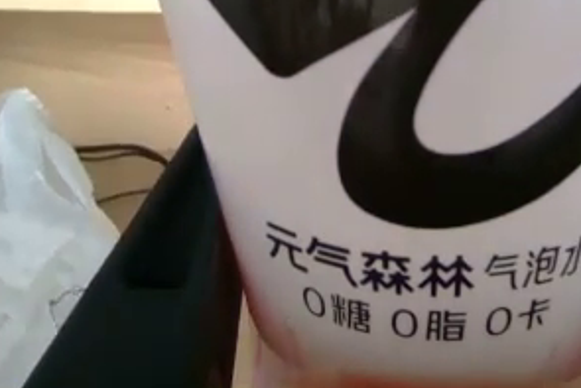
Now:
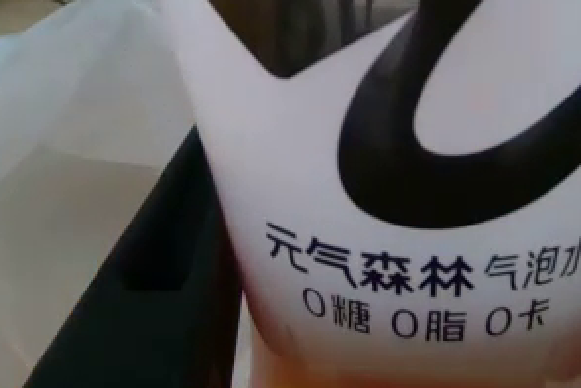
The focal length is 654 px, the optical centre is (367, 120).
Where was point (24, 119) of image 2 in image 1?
out of view
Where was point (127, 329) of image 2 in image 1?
on the gripper
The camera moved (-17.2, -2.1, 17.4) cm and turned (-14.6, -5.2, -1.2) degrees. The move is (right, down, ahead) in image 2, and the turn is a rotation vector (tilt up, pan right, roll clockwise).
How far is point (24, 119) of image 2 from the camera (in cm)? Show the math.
Match in image 1: out of view, so can't triangulate
Depth ≈ 20.4 cm
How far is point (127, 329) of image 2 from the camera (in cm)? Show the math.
Match in image 1: it moves with the camera, so can't triangulate
Depth ≈ 7.4 cm
